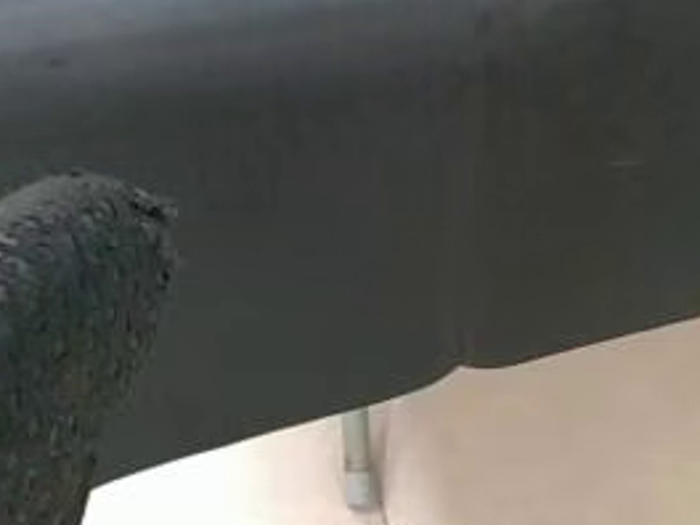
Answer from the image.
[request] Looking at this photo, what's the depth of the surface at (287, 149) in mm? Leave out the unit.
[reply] 234
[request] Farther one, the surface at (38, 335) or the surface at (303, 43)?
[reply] surface at (303, 43)
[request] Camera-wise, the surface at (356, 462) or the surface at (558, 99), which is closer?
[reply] surface at (558, 99)
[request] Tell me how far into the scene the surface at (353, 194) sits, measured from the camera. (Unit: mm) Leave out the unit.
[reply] 248
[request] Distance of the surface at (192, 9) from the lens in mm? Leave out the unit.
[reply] 215
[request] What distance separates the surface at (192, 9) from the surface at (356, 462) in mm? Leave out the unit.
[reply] 687
